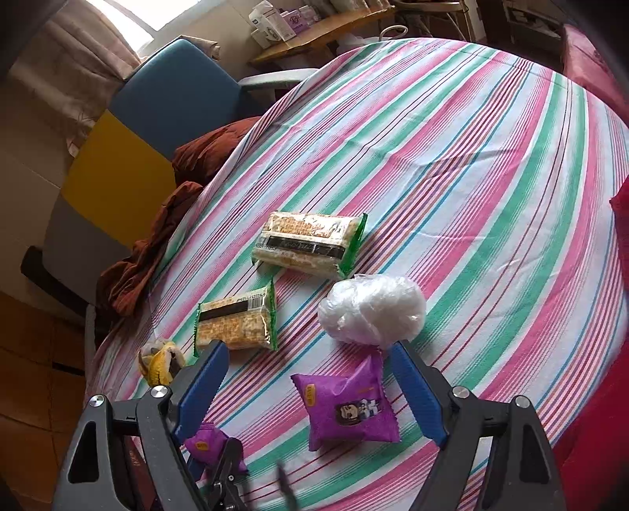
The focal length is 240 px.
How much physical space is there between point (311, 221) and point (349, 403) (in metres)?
0.145

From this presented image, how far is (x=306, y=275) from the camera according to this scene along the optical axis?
0.677 feet

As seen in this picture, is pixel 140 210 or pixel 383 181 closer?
pixel 383 181

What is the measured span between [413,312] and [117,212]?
0.986 meters

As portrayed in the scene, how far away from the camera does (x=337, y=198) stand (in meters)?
0.222

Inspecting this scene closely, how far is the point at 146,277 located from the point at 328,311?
0.313 meters

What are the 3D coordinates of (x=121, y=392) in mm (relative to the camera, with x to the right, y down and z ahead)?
(-351, 220, 309)

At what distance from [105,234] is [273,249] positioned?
910 millimetres

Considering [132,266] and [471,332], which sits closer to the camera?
[471,332]

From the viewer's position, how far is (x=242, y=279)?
244mm

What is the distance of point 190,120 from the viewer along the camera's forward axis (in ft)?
2.103

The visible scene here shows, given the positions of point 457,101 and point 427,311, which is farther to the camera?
point 457,101

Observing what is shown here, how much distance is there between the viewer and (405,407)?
127 millimetres

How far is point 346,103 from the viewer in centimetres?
27.7

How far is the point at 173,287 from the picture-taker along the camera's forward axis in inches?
12.12

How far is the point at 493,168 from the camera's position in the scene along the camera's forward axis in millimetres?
148

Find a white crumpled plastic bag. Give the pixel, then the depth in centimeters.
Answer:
(372, 311), 13.1 centimeters

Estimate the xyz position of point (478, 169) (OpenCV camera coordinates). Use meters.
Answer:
(0.146, -0.091, 0.157)
